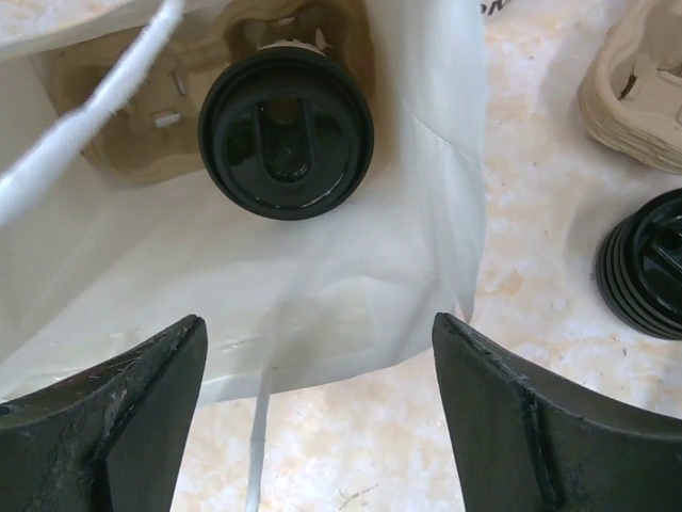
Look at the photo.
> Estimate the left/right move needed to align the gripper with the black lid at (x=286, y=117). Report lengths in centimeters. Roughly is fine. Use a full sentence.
With respect to the gripper tips, the lateral displacement of the black lid at (x=286, y=117) is 2 centimeters to the left.
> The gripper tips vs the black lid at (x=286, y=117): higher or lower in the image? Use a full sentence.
In the image, the gripper tips appear lower than the black lid at (x=286, y=117).
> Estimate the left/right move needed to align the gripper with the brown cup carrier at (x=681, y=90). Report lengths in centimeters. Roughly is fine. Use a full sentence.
With respect to the gripper tips, the lateral displacement of the brown cup carrier at (x=681, y=90) is 25 centimeters to the right.
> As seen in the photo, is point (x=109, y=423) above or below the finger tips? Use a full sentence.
Point (x=109, y=423) appears below the finger tips in the photo.
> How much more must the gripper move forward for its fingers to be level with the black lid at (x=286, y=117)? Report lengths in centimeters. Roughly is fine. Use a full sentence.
The approach depth from the fingertips to the black lid at (x=286, y=117) is about 11 centimeters.
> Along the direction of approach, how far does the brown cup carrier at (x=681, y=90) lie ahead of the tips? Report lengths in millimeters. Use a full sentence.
Along the gripper's pointing direction, the brown cup carrier at (x=681, y=90) lies ahead of the fingertips by 214 millimeters.
